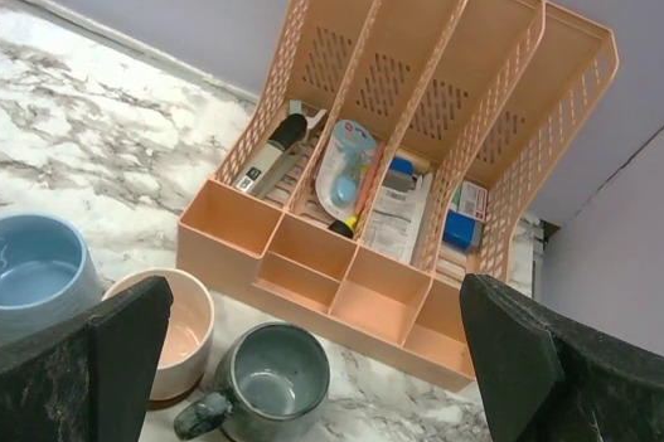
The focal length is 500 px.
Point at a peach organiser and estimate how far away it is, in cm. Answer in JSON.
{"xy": [465, 69], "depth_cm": 60.0}
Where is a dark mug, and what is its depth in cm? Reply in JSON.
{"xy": [272, 377], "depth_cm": 46.3}
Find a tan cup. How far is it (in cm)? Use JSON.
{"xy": [185, 368], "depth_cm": 38.3}
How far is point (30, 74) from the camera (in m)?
0.618
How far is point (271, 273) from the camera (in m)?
0.513
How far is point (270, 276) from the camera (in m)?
0.517
